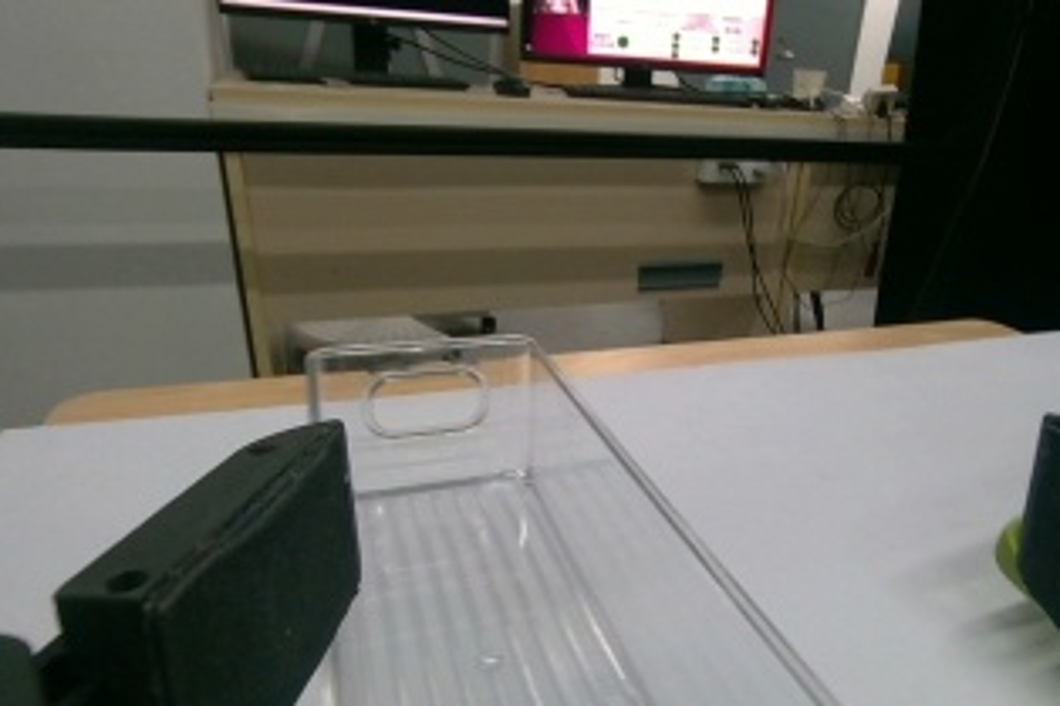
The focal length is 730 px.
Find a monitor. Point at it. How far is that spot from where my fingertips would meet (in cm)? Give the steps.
Where the fingertips would meet: pixel (675, 452), depth ≈ 11.4 cm
Monitor: pixel (643, 38), depth ≈ 176.5 cm
Ahead = object depth - fingertip depth = 176.5 - 11.4 = 165.1 cm
Right of the fingertips ≈ 6.2 cm
Down from the fingertips ≈ -89.1 cm
Distance = √(ahead² + right² + down²) = √(165.1² + 6.2² + (-89.1)²) = 187.7 cm
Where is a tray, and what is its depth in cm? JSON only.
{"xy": [568, 673], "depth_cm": 25.2}
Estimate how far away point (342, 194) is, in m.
1.36
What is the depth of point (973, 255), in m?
1.46
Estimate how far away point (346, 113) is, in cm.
128.4
